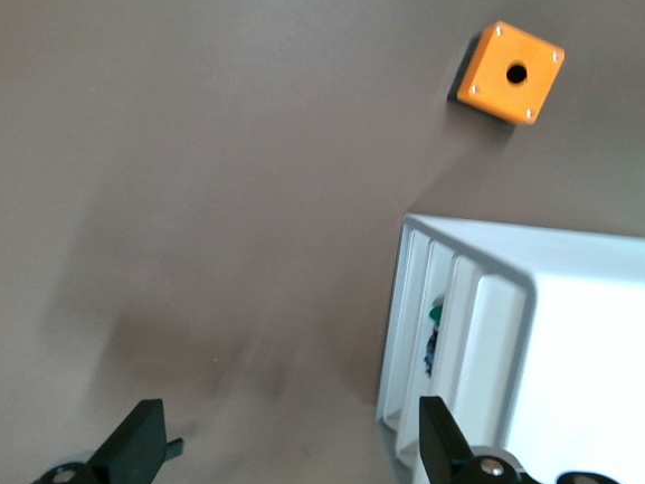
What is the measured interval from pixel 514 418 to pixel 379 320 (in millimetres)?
299

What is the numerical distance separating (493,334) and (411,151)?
0.261 meters

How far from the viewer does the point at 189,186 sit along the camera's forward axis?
49.3 centimetres

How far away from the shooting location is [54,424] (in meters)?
0.554

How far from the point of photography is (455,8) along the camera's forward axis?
46.8 cm

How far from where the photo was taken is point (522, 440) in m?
0.258

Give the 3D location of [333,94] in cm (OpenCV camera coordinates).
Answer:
(1.2, -16.3, 48.0)

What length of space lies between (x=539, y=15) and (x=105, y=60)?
1.547 ft

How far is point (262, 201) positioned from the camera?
0.503 m

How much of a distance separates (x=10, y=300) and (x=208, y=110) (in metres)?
0.330

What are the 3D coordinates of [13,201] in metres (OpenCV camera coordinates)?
(-0.349, -0.045, 0.483)

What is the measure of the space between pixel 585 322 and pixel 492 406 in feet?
0.333

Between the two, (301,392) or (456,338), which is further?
(301,392)

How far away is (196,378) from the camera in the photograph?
0.551 m

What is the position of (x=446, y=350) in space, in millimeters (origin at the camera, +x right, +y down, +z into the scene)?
(111, 97, 384)

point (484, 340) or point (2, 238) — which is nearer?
point (484, 340)

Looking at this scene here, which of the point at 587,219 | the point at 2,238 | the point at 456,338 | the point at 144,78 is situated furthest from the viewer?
the point at 587,219

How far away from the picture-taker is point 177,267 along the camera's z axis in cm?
51.5

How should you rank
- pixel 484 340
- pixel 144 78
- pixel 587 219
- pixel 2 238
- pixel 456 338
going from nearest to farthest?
pixel 484 340
pixel 456 338
pixel 144 78
pixel 2 238
pixel 587 219

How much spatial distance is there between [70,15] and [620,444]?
23.58 inches

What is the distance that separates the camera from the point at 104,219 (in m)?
0.495

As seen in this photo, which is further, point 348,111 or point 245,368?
point 245,368

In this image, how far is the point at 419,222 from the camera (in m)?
0.458
